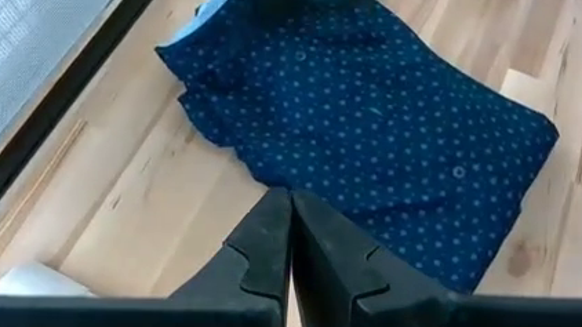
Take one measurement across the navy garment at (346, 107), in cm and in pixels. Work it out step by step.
Actual size ~ 35.7 cm
Opposite edges: (203, 23), (519, 210)
Apparent size = sqrt((519 - 203)**2 + (210 - 23)**2) = 367 px
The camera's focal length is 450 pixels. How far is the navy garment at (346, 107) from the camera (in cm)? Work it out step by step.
Distance = focal length * actual size / apparent size = 450 * 35.7 / 367 = 43.8 cm
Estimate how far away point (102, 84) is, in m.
0.497
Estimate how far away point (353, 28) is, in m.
0.485
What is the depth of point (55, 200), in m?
0.445
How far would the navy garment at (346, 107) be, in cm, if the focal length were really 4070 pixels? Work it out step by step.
Distance = focal length * actual size / apparent size = 4070 * 35.7 / 367 = 395.9 cm
